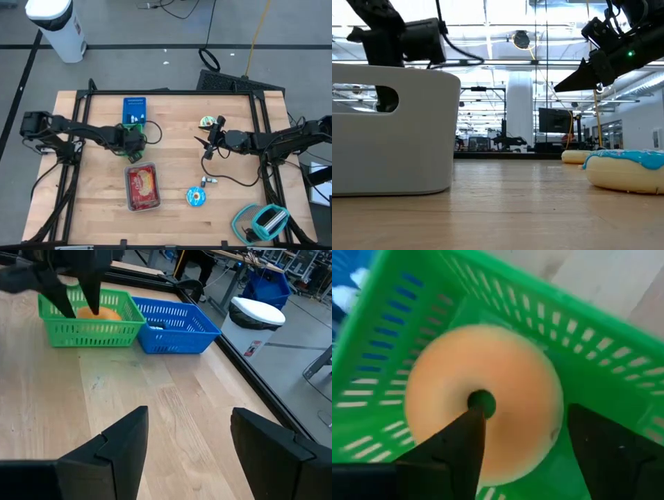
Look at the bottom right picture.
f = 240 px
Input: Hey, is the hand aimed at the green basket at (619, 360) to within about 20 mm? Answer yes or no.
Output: no
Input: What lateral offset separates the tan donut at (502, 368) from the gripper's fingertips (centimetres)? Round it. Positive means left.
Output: 1
